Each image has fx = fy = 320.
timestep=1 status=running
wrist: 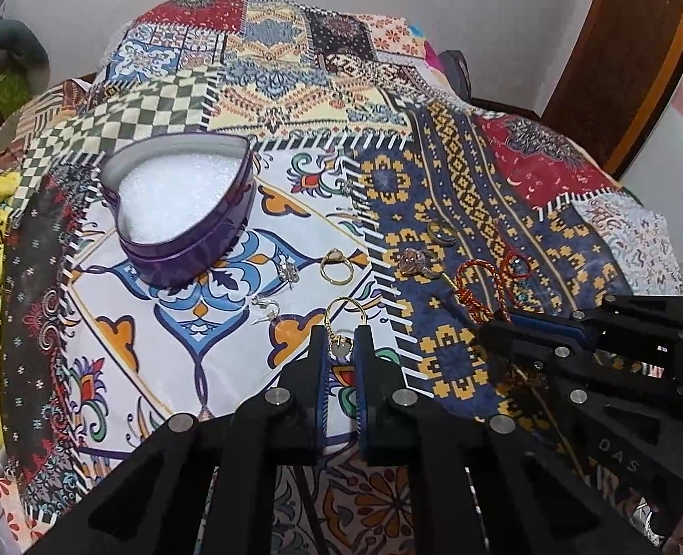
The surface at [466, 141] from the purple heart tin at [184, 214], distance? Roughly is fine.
The 3D distance between the surface at [466, 141] and the purple heart tin at [184, 214] comes to 25 cm.

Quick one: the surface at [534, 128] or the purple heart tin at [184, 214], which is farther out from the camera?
Seen from the camera, of the purple heart tin at [184, 214] and the surface at [534, 128] the further one is the surface at [534, 128].

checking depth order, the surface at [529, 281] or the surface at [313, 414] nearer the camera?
The nearer to the camera, of the surface at [529, 281] and the surface at [313, 414], is the surface at [313, 414].

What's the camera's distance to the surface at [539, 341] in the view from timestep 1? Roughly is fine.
The surface at [539, 341] in the view from timestep 1 is at a depth of 12 cm.

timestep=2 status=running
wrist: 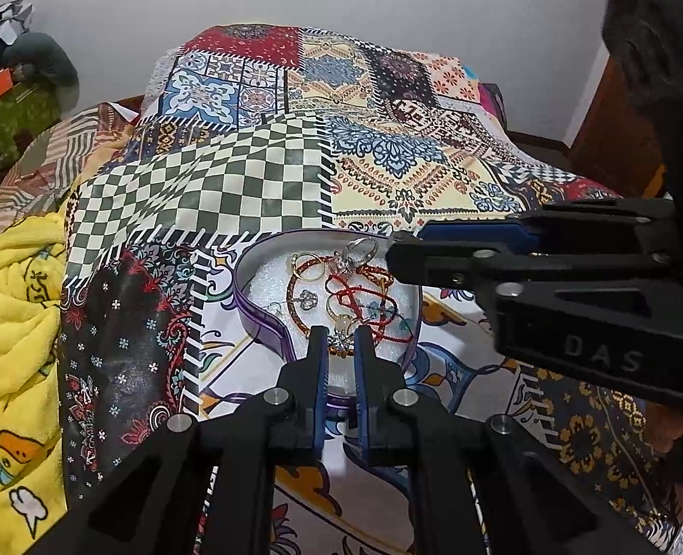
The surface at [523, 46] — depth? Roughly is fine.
The surface at [523, 46] is at a depth of 113 cm.

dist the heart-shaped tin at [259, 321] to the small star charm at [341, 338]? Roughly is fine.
The small star charm at [341, 338] lies at a distance from the heart-shaped tin at [259, 321] of about 4 cm.

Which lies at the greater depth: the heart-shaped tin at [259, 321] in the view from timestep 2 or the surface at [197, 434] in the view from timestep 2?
As for the heart-shaped tin at [259, 321] in the view from timestep 2 and the surface at [197, 434] in the view from timestep 2, the farther away is the heart-shaped tin at [259, 321] in the view from timestep 2.

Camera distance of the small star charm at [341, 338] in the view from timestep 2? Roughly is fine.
The small star charm at [341, 338] in the view from timestep 2 sits 15 cm from the camera.

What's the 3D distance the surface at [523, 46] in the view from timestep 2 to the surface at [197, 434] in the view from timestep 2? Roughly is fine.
Taking depth into account, the surface at [523, 46] in the view from timestep 2 and the surface at [197, 434] in the view from timestep 2 are 193 cm apart.

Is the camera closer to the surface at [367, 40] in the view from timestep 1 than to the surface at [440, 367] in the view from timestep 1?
No.

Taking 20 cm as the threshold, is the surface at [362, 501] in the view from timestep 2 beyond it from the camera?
No.

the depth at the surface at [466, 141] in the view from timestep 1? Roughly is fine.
From where the picture was taken, the surface at [466, 141] in the view from timestep 1 is about 26 cm away.

